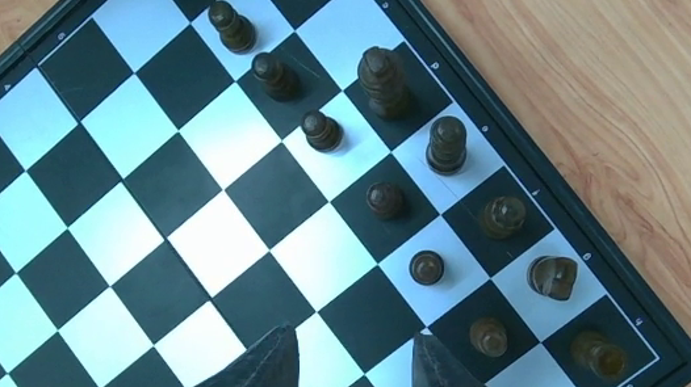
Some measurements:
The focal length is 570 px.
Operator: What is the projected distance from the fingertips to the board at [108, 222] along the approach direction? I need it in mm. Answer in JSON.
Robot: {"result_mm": 108}
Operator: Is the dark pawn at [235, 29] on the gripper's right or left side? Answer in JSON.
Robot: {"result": "left"}
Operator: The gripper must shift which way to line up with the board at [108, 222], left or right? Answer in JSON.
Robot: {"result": "left"}
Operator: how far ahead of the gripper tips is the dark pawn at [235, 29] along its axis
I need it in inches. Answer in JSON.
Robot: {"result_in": 6.1}
